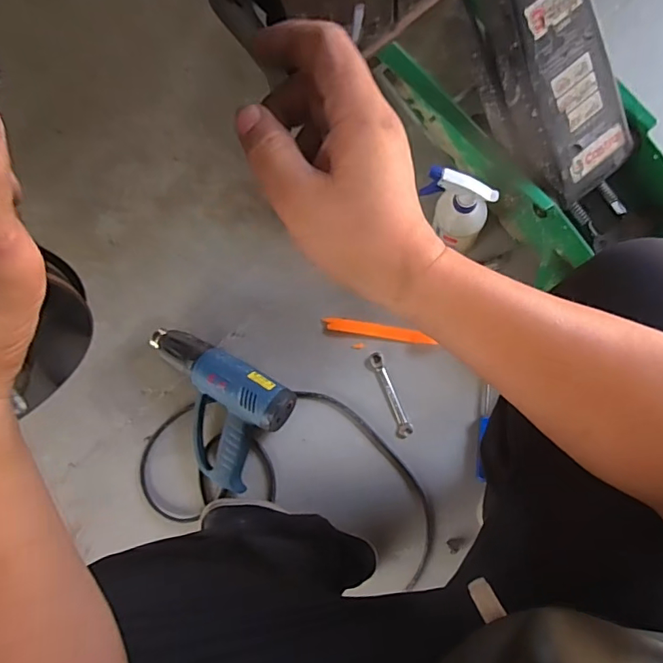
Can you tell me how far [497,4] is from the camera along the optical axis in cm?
57.1

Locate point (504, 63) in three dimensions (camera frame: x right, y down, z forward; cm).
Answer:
(21.2, -31.3, 61.1)

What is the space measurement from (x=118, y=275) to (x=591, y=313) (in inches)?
30.65

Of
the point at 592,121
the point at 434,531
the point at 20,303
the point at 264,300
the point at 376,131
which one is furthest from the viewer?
the point at 264,300

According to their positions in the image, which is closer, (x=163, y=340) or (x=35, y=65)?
(x=163, y=340)

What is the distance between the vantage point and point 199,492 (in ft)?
2.64

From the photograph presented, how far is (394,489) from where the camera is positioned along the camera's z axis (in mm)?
765

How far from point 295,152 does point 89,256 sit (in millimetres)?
700

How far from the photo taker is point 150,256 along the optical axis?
0.87m

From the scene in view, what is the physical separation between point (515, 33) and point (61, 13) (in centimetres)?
68.1

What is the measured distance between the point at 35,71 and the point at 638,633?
1.06 metres

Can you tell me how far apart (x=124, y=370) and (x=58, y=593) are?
0.62m

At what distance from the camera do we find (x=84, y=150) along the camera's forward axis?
2.931 ft

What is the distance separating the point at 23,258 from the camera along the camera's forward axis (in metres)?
0.21

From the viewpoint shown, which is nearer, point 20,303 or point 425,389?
point 20,303

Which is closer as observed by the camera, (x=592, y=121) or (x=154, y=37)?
(x=592, y=121)

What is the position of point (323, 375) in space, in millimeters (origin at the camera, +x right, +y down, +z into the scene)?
(-8, 77, 799)

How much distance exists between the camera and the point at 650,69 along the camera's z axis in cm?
82.6

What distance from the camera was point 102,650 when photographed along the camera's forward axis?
10.82 inches

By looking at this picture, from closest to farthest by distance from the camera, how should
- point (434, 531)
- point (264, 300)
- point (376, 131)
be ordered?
point (376, 131), point (434, 531), point (264, 300)

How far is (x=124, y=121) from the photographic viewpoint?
89.1cm

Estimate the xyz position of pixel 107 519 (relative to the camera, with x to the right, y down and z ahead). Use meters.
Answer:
(-0.370, 0.322, 0.836)

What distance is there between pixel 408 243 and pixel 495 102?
0.49 metres
